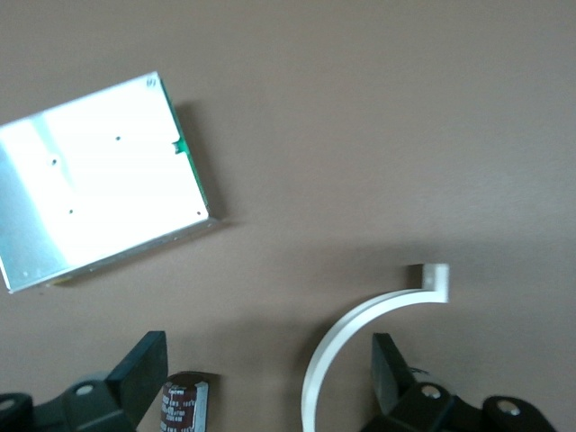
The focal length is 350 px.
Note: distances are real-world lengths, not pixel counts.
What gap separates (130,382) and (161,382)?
30 millimetres

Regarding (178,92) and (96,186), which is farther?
(178,92)

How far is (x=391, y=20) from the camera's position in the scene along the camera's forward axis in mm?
262

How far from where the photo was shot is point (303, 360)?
0.807 feet

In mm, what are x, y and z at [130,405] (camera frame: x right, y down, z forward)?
(-54, 62, 116)

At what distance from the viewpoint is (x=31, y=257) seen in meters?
0.210

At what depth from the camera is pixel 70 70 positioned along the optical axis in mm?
257

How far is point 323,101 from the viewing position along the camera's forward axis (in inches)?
10.14

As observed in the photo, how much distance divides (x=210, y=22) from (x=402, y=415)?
0.277m

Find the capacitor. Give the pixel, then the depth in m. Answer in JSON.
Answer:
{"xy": [183, 407], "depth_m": 0.215}

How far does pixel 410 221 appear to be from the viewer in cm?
25.3

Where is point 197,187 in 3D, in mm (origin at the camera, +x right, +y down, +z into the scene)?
(-57, -20, 213)

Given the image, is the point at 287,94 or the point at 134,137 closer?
the point at 134,137

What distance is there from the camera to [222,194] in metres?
0.252

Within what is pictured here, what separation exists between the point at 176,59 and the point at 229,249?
0.147 m

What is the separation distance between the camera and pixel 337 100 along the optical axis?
0.258 m

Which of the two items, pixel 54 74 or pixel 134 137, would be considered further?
pixel 54 74

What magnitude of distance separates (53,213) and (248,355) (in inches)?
6.15
